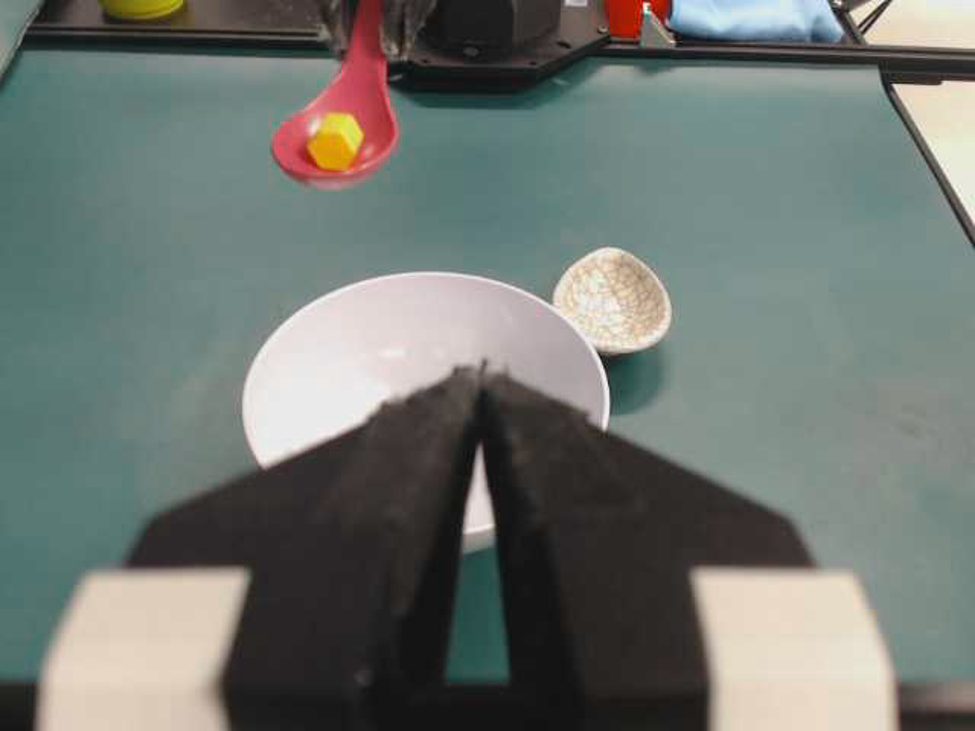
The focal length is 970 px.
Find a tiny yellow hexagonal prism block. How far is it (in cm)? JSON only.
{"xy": [335, 142], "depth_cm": 32.1}
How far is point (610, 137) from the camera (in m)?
0.691
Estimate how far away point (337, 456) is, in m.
0.082
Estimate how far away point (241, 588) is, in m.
0.061
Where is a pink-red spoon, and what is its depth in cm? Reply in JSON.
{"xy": [363, 84], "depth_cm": 32.8}
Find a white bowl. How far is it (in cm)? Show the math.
Pixel: (351, 367)
Edges: (247, 380), (586, 341)
Size in pixels = sqrt((586 - 247)**2 + (380 - 341)**2) = 341 px
Physical size ~ 15.7 cm
Depth = focal length * physical size / size in pixels = 970 * 15.7 / 341 = 44.7 cm
